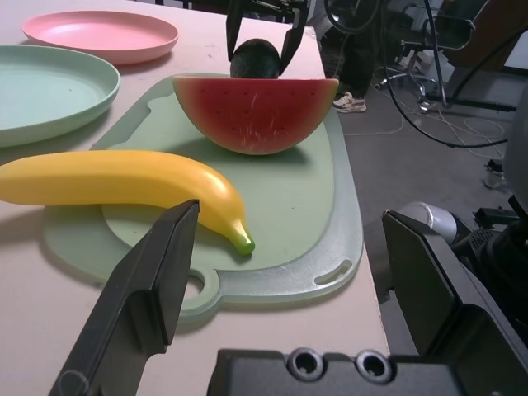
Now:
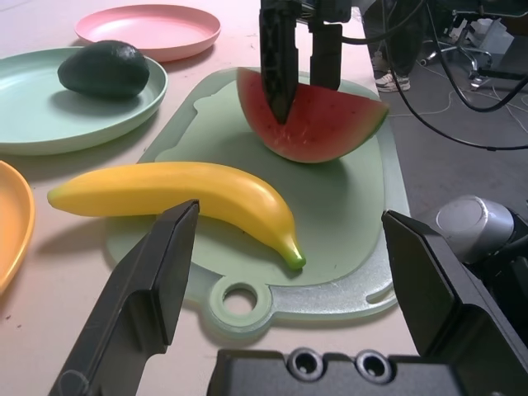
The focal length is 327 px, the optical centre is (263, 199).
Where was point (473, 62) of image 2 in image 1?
[421, 88]
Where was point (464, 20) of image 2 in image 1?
[412, 50]
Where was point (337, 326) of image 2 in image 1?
[286, 307]
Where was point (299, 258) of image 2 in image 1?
[249, 243]
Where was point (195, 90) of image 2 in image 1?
[150, 91]
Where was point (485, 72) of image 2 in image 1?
[432, 97]
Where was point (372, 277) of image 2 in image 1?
[321, 260]
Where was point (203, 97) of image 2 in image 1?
[157, 98]
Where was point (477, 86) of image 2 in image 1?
[425, 109]
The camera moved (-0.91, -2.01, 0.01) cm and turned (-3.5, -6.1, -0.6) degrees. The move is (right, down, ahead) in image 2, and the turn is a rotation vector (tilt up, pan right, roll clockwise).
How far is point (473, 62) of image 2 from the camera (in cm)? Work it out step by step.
In image 1: (421, 88)
Lens distortion: small
Without the rotation = (421, 88) rotated by (3.5, 6.1, 0.6) degrees = (472, 60)
Disparity in y = 60 − 62 = -2 px, too small to triangulate
Depth ≈ 256.8 cm
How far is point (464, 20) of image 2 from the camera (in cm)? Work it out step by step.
In image 1: (412, 50)
Lens distortion: small
Without the rotation = (412, 50) rotated by (3.5, 6.1, 0.6) degrees = (464, 17)
Disparity in y = 17 − 20 = -3 px, too small to triangulate
Depth ≈ 262.6 cm
